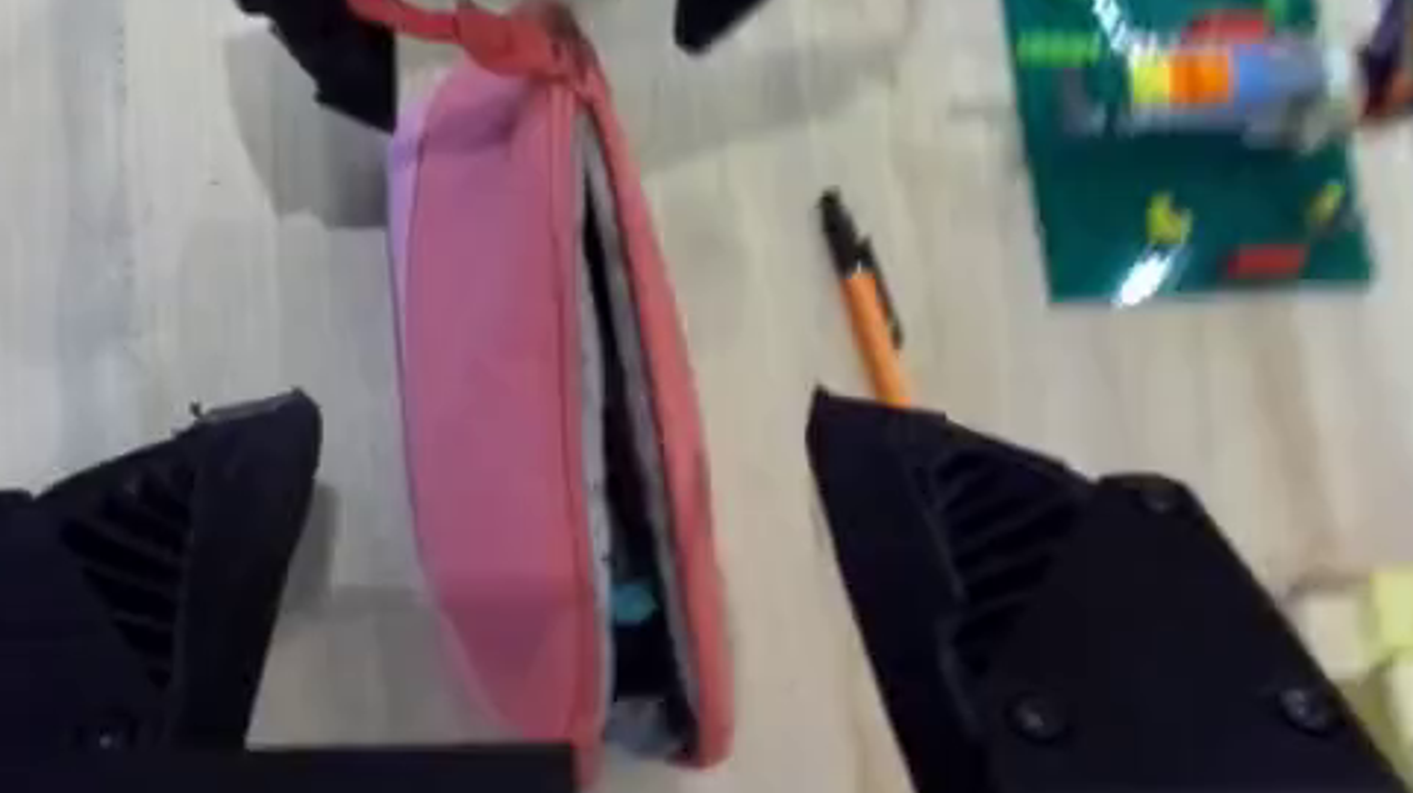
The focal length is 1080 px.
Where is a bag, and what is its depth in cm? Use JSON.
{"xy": [550, 389], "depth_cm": 27.1}
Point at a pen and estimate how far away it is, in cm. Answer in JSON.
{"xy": [856, 262], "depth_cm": 39.9}
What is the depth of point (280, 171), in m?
0.364
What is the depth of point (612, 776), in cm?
35.8
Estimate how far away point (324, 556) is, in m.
0.349
